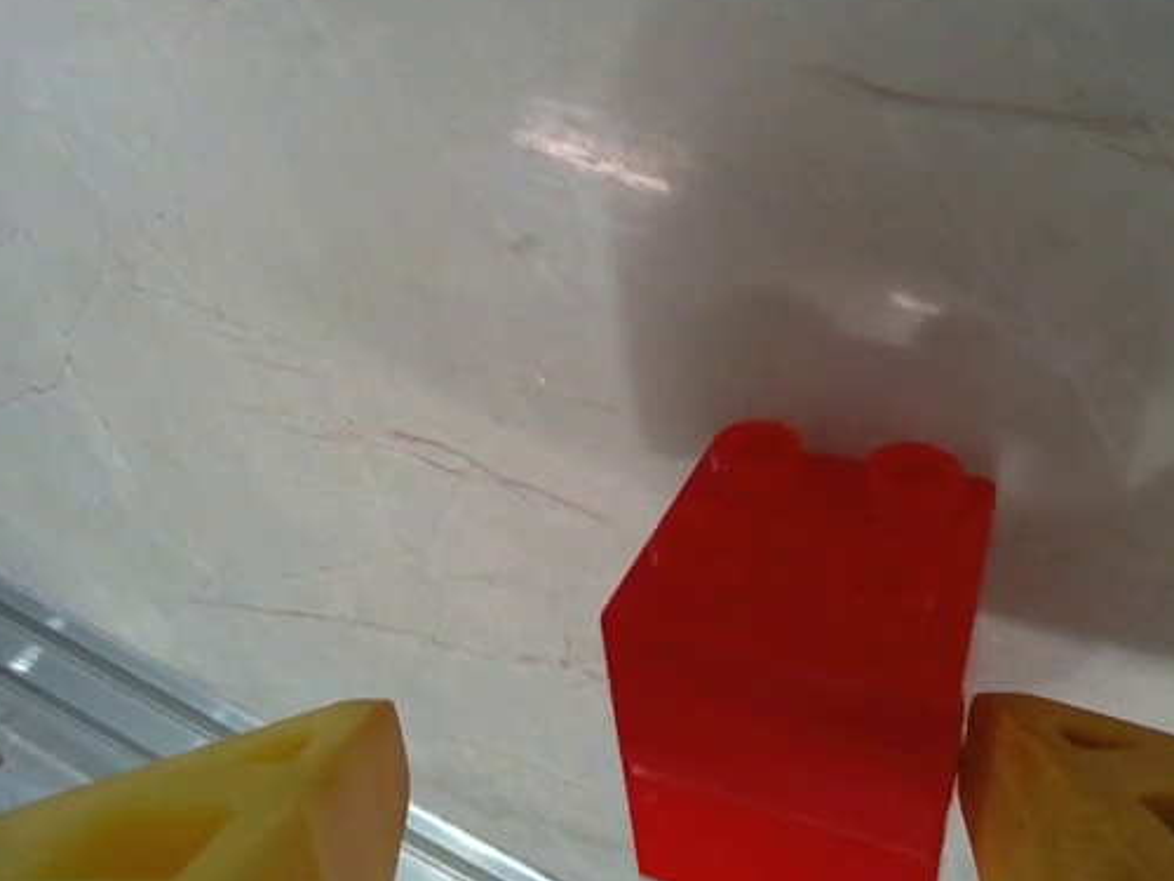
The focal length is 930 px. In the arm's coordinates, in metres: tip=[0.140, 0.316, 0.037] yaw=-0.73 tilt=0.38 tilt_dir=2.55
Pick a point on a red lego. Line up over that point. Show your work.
Red lego: at (787, 626)
Spot straight below the gripper: (680, 748)
Gap right in the image ~ 0.010 m
Gap up in the image ~ 0.019 m
Image right, in the arm's axes = (cos(yaw), sin(yaw)) = (cos(-0.73), sin(-0.73)) = (0.745, -0.667)
Image up, in the arm's axes = (-sin(yaw), cos(yaw)) = (0.667, 0.745)
Move = gap right * image right + gap up * image up = 0.010 * (0.745, -0.667) + 0.019 * (0.667, 0.745) = (0.020, 0.007) m
Target = tip + move = (0.140, 0.316) + (0.020, 0.007) = (0.160, 0.323) m
Distance to move = sqrt(0.020**2 + 0.007**2) = 0.021 m
Lined up before moving (within 0.02 m)? 0.021 >= 0.02, so no
